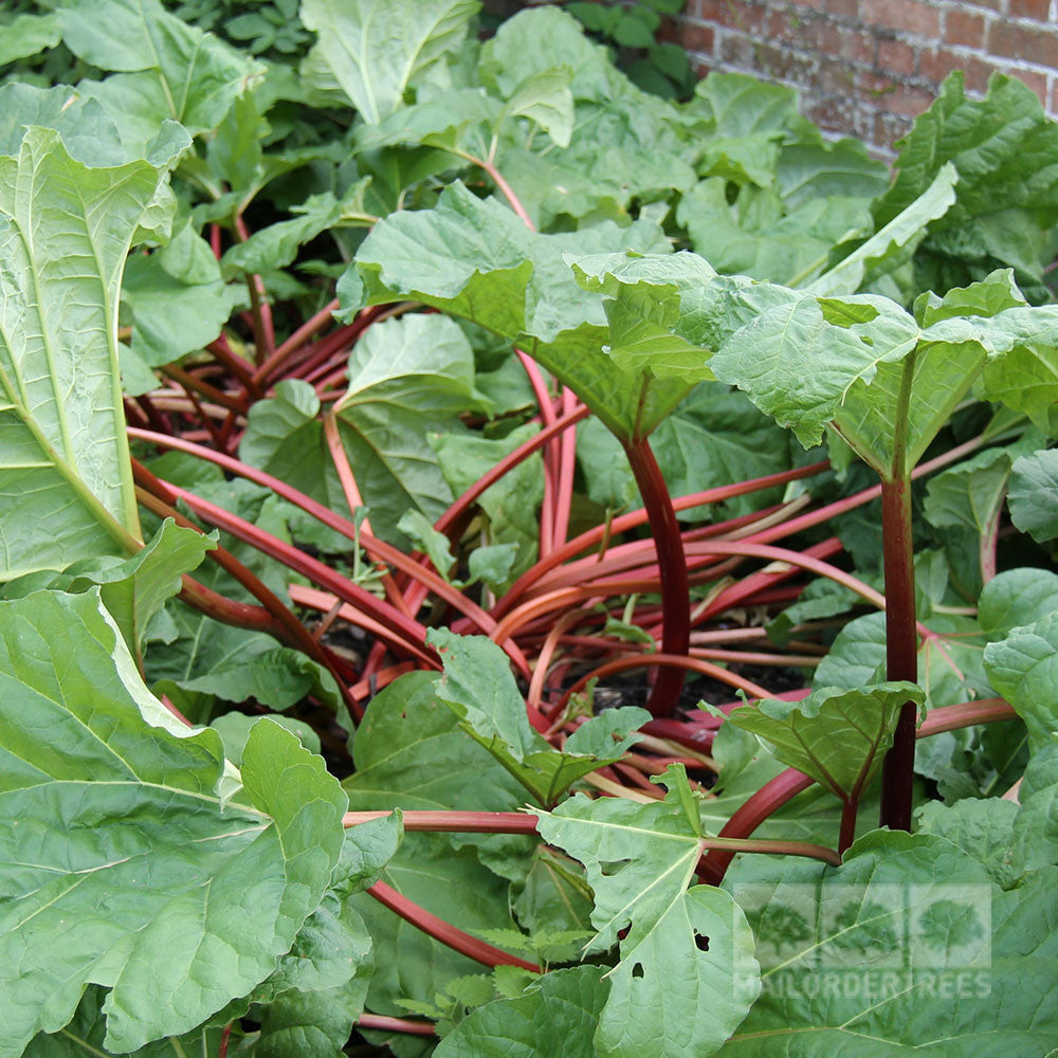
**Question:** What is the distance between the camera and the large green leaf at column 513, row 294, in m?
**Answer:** 1.661 m

